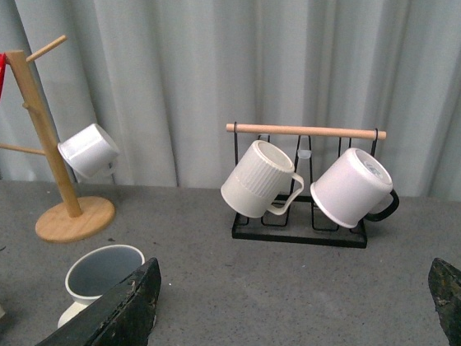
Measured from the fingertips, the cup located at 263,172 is 0.37 metres away.
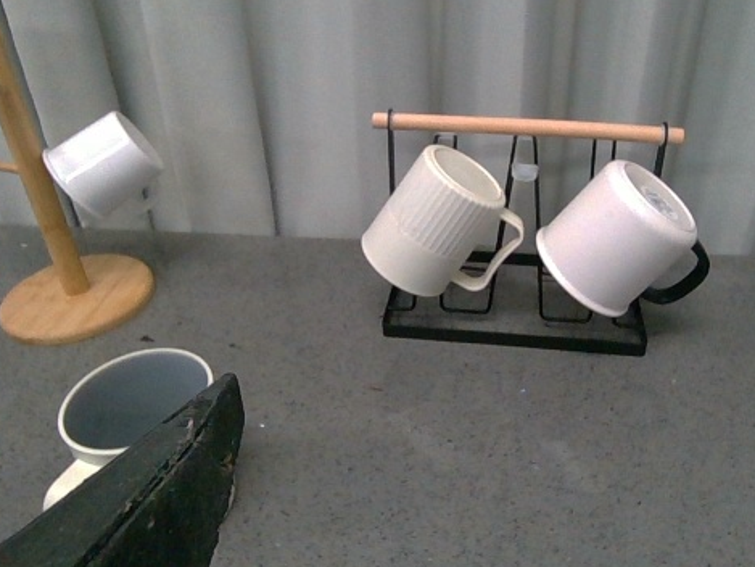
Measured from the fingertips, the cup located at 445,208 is 0.37 metres away.
